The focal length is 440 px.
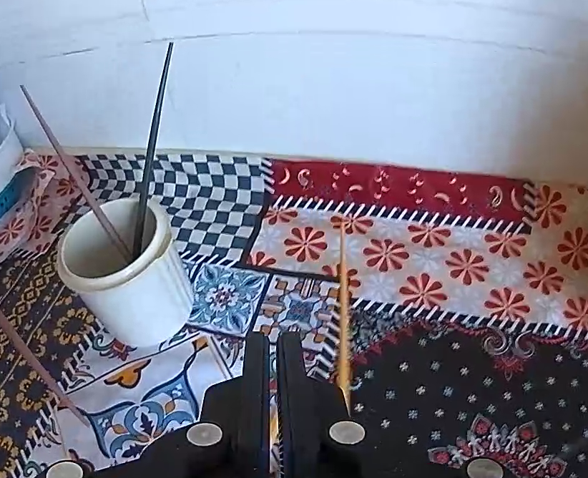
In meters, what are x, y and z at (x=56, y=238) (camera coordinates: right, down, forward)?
(-0.267, 0.000, 0.447)

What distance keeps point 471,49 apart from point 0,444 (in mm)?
495

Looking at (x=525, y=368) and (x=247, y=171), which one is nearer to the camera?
(x=525, y=368)

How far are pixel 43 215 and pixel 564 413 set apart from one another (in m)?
0.570

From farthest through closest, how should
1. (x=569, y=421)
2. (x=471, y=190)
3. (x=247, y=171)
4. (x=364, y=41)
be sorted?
(x=247, y=171) > (x=471, y=190) > (x=364, y=41) > (x=569, y=421)

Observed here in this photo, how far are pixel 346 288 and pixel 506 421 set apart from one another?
6.55 inches

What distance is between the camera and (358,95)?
0.354 meters

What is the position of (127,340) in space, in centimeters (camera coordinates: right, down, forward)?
(-13.4, 8.3, 33.4)

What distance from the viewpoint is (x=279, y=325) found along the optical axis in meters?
0.346

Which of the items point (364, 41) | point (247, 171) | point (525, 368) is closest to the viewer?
point (525, 368)

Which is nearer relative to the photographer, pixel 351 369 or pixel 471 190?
pixel 351 369

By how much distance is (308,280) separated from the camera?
0.372 m

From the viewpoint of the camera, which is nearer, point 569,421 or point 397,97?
point 569,421

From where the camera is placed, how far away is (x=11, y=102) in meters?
0.464

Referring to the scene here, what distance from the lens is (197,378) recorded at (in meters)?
0.318

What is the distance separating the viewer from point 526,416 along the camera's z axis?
266 millimetres

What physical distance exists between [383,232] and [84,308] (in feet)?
0.941

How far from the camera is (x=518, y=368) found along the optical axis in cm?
29.1

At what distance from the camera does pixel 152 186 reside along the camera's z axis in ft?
1.563

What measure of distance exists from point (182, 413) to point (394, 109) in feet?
0.965

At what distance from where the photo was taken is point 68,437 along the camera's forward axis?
0.943 ft

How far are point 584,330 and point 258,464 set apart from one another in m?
0.336

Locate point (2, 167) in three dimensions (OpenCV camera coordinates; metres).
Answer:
(-0.332, -0.082, 0.421)
